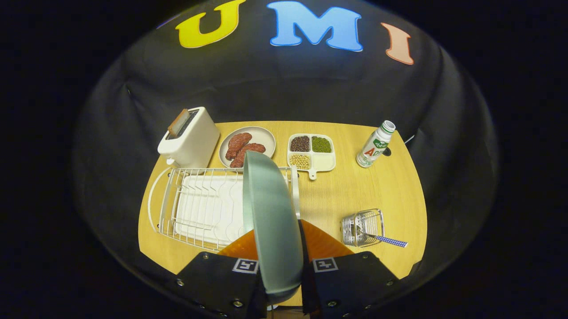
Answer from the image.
**The rack at pixel (199, 206) and the basket at pixel (363, 227): which one is nearer to the camera? Return JSON.**
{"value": "basket"}

**Estimate, in the real 3D scene, the distance from the rack at pixel (199, 206) to the basket at pixel (363, 227). Use inches. Return JSON.**
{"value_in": 18.5}

**Which has the larger distance to the camera, the spot at (370, 221) or the spot at (317, 101)? Return JSON.**
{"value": "spot at (317, 101)"}

**Give the 3D distance separating the spot at (383, 77) and the spot at (370, 221). Use inches. Return JSON.**
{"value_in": 25.6}

**Now find how far the spot at (185, 165) is from the spot at (218, 129). Use inches. Return JSON.**
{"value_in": 10.9}

